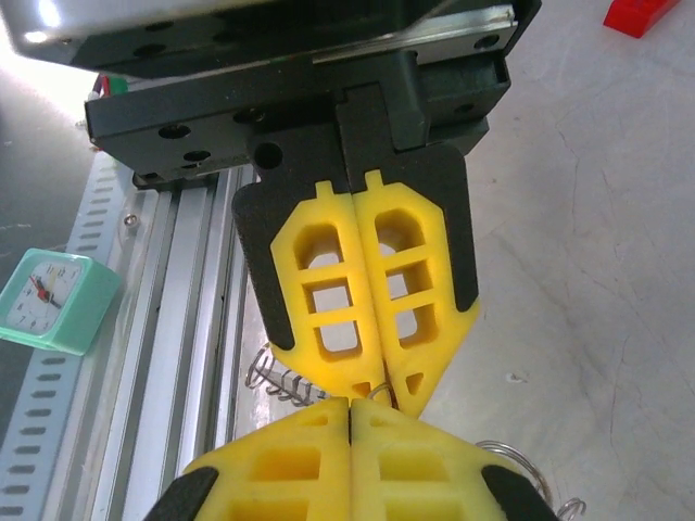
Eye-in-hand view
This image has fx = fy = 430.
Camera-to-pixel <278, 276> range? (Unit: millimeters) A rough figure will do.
Approx. 98 millimeters
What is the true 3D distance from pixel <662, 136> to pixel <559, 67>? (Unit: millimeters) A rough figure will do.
Approx. 94 millimeters
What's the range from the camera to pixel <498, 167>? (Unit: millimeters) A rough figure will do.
Approx. 303 millimeters
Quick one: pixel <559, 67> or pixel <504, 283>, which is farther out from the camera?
Pixel <559, 67>
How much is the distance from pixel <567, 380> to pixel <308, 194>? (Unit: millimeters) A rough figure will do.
Approx. 207 millimeters
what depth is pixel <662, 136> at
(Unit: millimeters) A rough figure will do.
Approx. 294 millimeters
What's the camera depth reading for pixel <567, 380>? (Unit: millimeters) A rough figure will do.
Approx. 234 millimeters
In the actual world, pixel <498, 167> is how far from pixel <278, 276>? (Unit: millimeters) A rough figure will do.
Approx. 251 millimeters
